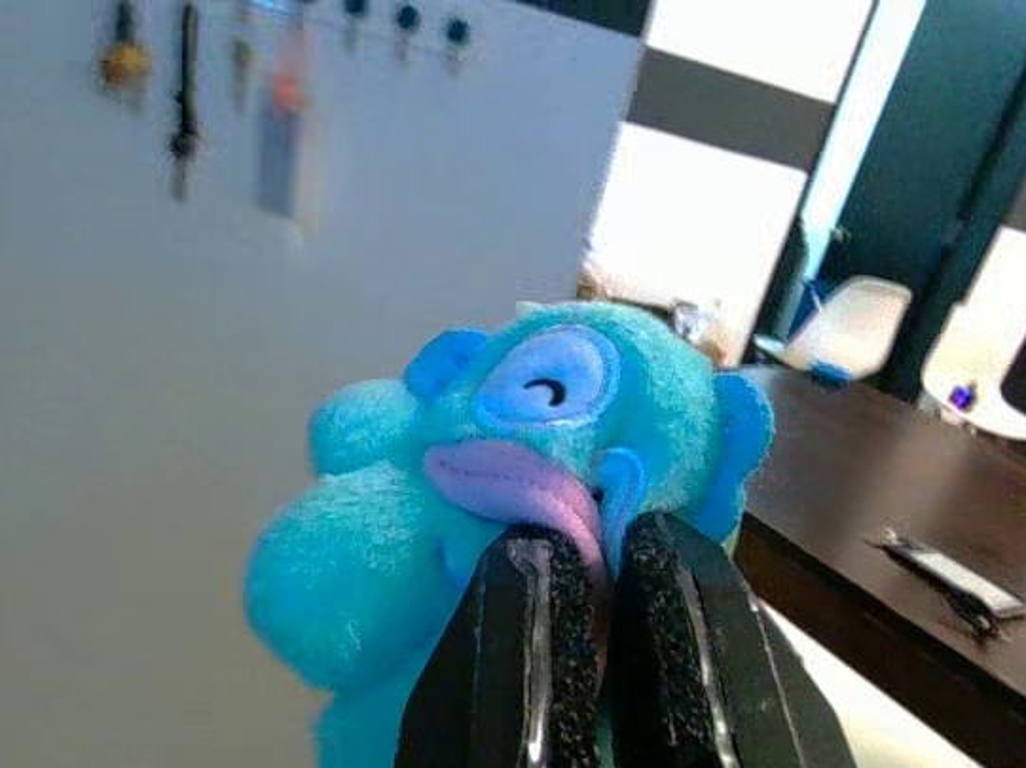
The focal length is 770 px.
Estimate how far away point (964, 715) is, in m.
0.526
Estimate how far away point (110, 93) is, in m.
0.576
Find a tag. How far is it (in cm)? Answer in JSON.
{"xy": [281, 131], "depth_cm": 60.9}
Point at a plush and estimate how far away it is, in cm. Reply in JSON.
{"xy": [516, 476], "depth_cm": 10.4}
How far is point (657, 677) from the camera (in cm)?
7.5
